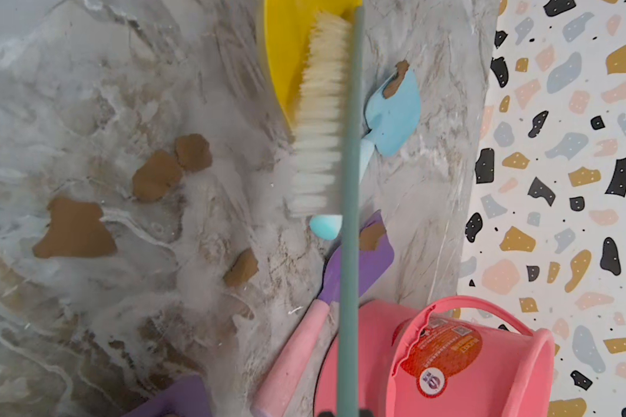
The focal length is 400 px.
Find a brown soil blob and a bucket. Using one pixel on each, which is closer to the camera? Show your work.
Brown soil blob: pixel (76, 236), depth: about 20.3 cm
Bucket: pixel (457, 379), depth: about 31.8 cm
Compare the depths: 20.3 < 31.8
Closer to the camera: brown soil blob
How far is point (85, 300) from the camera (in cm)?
21.2
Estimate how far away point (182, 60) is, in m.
0.235
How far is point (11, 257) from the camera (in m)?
0.184
